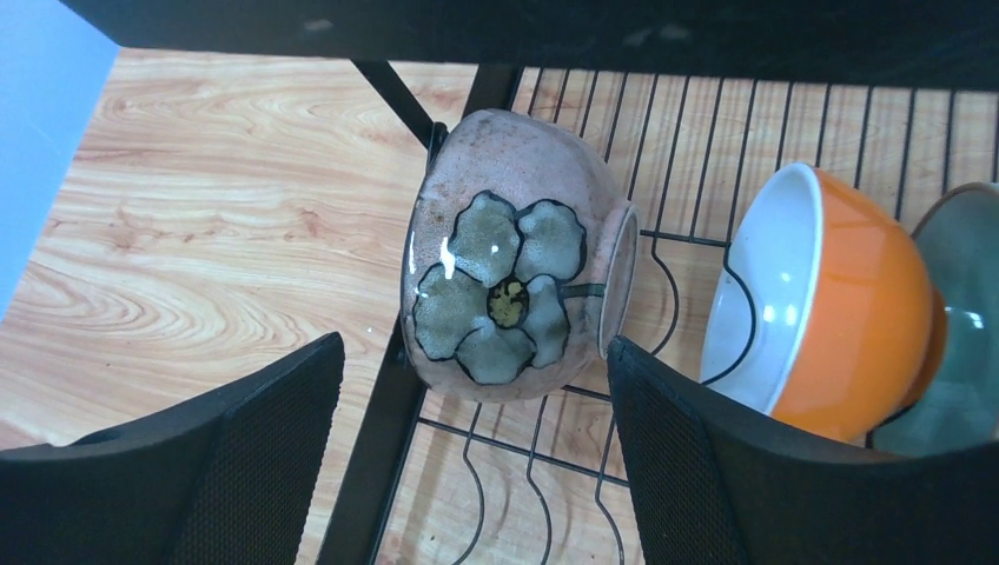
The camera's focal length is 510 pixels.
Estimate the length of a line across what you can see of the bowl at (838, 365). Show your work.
True size: about 9.8 cm
Edge pixels: (729, 261), (939, 361)
Size in the image = sqrt((939 - 729)^2 + (361 - 261)^2) = 233 px
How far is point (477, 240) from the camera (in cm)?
17.0
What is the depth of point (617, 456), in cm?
26.3
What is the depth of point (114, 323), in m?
0.398
